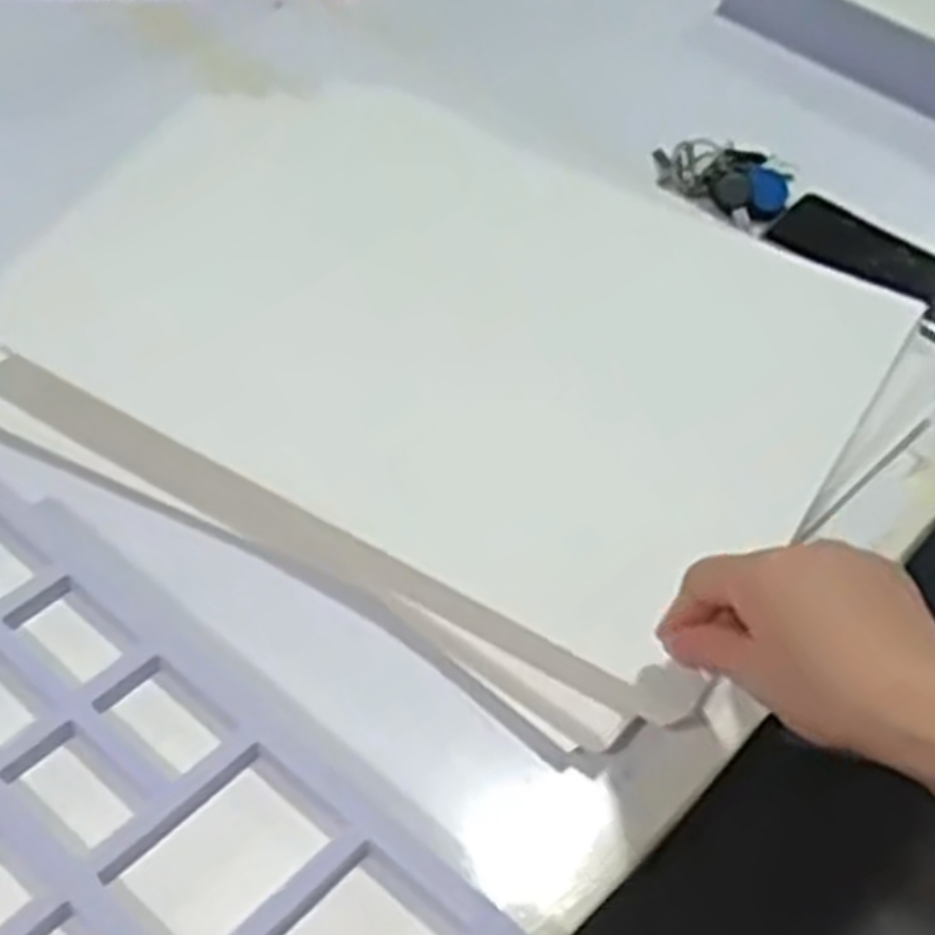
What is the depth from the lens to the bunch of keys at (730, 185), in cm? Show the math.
Opposite edges: (656, 148), (785, 213)
True size parallel to the image plane ~ 10.3 cm
Size in pixels = sqrt((785 - 656)**2 + (213 - 148)**2) = 144 px
Focal length ~ 1190 px
Distance = focal length * true size / size in pixels = 1190 * 10.3 / 144 = 85.1 cm
